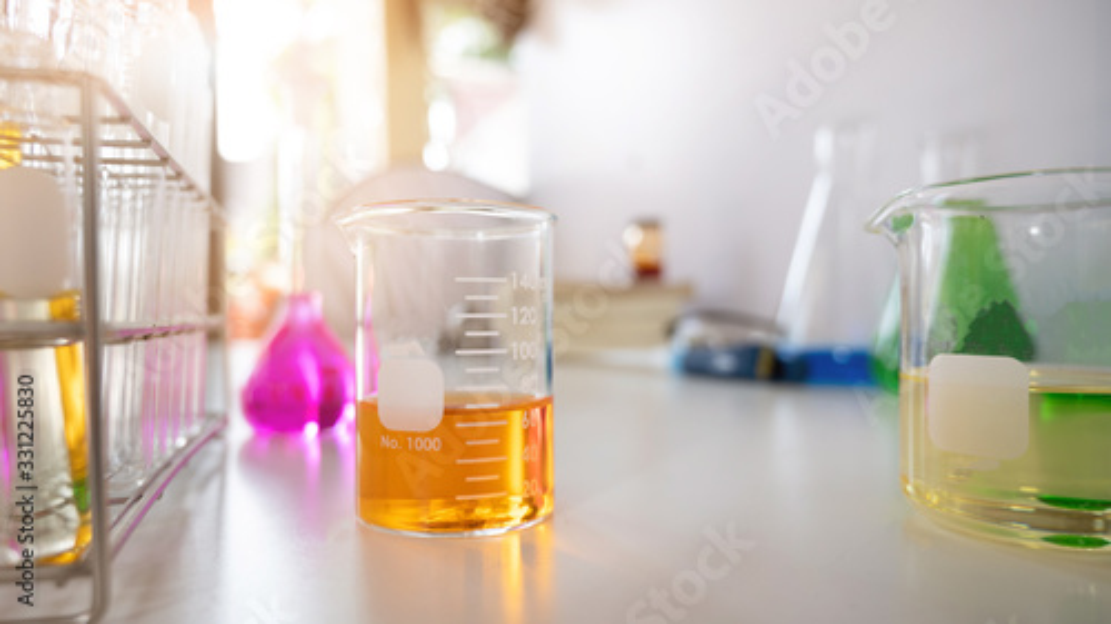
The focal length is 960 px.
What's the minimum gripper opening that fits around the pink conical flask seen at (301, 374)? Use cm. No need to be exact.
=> 6 cm.
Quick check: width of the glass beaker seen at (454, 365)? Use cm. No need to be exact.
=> 6 cm.
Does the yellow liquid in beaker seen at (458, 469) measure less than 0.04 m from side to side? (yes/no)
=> No.
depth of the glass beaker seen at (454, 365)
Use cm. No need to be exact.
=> 28 cm.
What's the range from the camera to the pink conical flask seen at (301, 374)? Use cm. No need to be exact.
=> 41 cm.
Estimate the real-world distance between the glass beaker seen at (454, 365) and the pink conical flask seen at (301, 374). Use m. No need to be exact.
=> 0.15 m.
